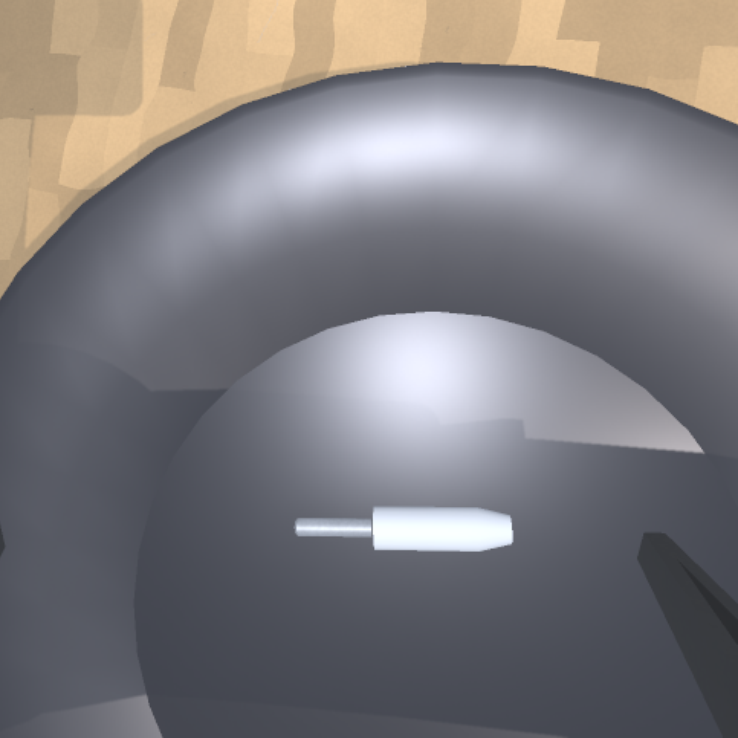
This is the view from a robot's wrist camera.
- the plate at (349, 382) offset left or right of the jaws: 7 millimetres to the right
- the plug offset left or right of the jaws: 22 millimetres to the right
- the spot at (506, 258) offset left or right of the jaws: 41 millimetres to the right
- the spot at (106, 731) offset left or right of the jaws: 51 millimetres to the left
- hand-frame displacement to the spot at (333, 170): 2 millimetres to the right, 48 millimetres up and 62 millimetres forward
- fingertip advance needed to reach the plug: 27 millimetres
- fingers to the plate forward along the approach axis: 50 millimetres
